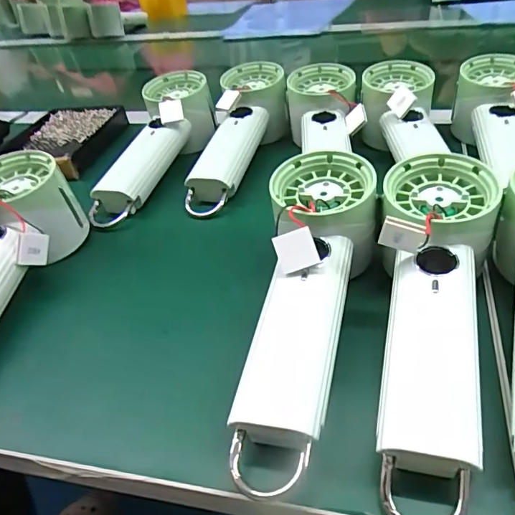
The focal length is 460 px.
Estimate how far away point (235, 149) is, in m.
0.398
